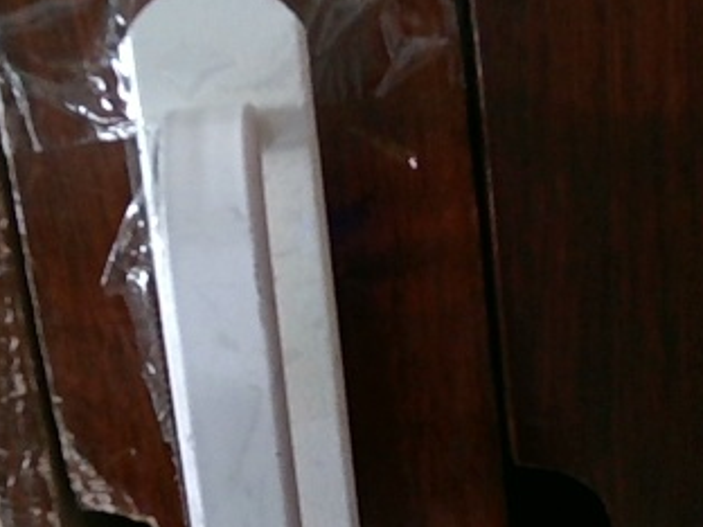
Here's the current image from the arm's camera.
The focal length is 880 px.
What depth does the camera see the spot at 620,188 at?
15.0 centimetres.
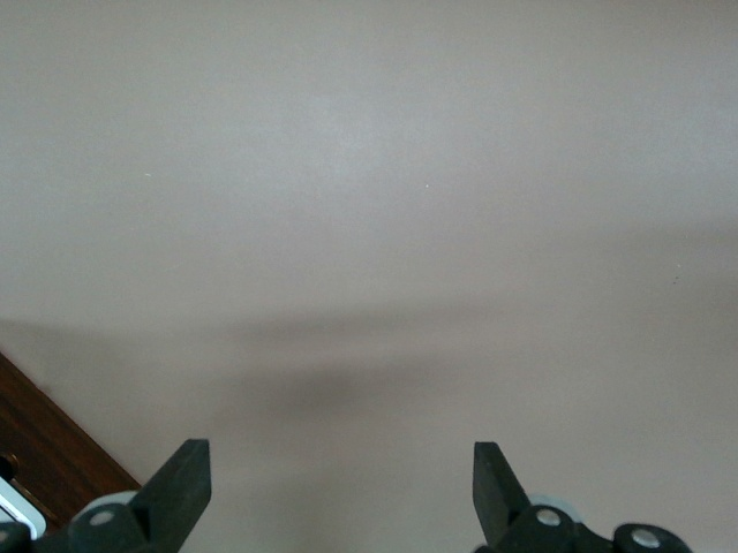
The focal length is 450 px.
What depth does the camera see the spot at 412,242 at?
55.9 centimetres.
